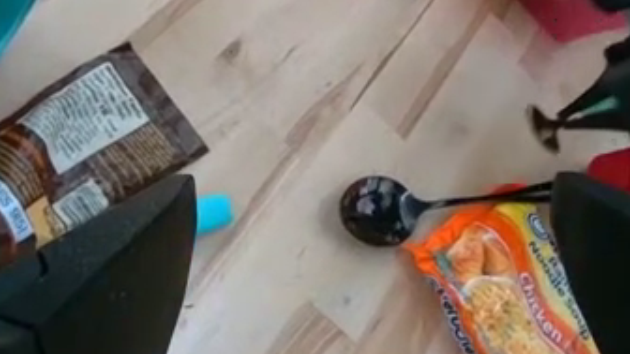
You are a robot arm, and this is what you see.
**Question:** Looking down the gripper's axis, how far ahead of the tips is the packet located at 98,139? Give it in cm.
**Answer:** About 19.0 cm.

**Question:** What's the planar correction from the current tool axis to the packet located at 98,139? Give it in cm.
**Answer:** Left 12.7 cm, down 7.5 cm.

